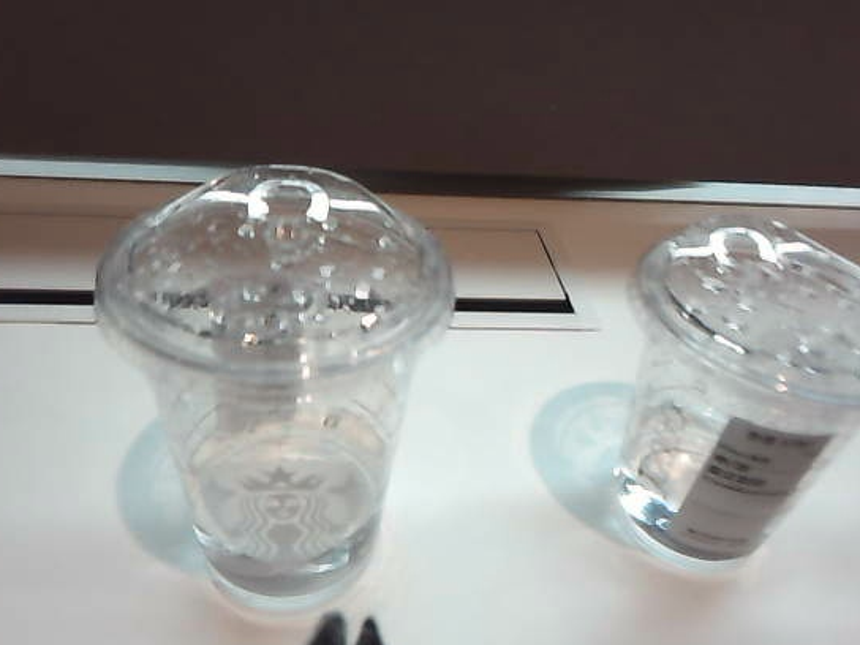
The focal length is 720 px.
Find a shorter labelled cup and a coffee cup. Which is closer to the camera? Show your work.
Shorter labelled cup: at (756, 394), depth ≈ 21.6 cm
Coffee cup: at (277, 381), depth ≈ 17.5 cm
Depths: 17.5 < 21.6
Closer: coffee cup
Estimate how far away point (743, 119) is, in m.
0.496
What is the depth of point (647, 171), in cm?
51.7
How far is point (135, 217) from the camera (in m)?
0.450
